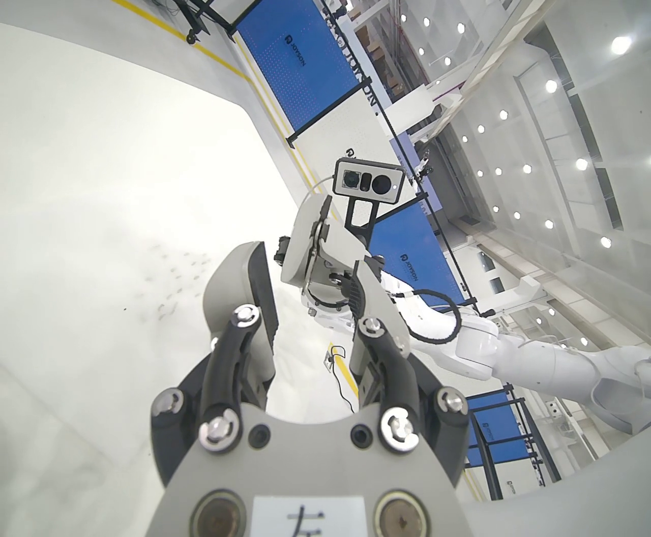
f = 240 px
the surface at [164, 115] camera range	0.34 metres
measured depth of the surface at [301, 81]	2.56 metres
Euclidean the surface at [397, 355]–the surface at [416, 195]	2.96 metres
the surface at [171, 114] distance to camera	0.36 metres
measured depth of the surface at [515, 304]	4.98 metres
